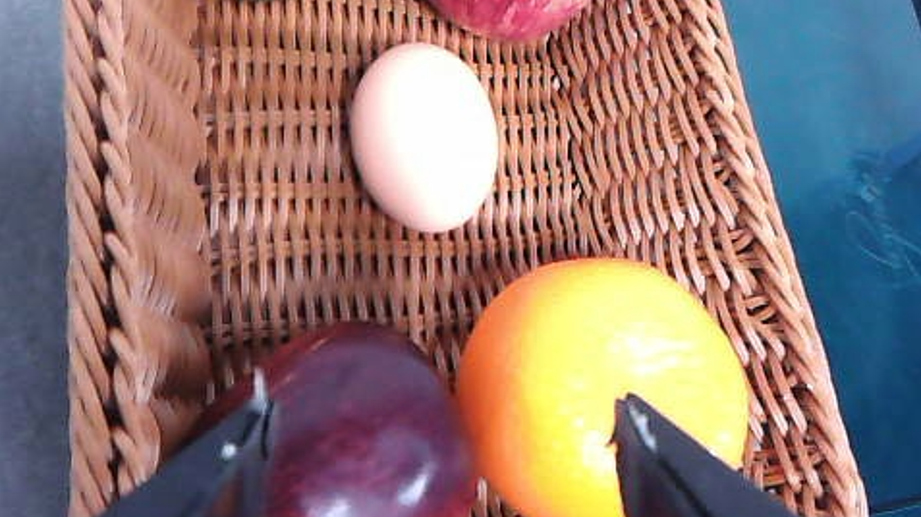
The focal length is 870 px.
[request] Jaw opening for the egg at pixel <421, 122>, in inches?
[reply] Roughly 1.7 in
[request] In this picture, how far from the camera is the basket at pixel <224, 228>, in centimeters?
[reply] Roughly 25.6 cm
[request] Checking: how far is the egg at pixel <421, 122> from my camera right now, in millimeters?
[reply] Roughly 254 mm
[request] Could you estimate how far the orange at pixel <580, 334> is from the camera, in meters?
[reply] Roughly 0.223 m
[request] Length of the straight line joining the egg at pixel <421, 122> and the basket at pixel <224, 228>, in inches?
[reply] Roughly 2.6 in
